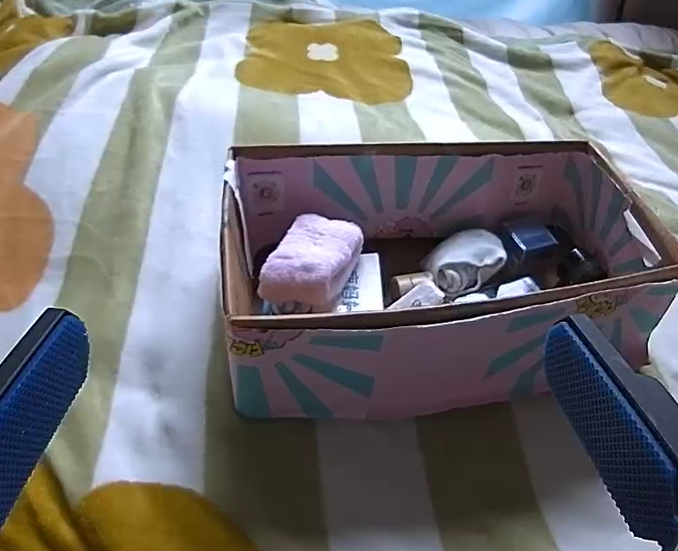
- Tell me the distance from the viewpoint to point x=524, y=181.
- About 17.8 inches.
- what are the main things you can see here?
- a box of small items, a blanket, gripper jaws
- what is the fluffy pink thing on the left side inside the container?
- it's a folded pink cloth, like a small towel.
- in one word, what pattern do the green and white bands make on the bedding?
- stripes
- Is the dark blue box located at x=534, y=243 nearer than 14 inches to the camera or not?
- No.
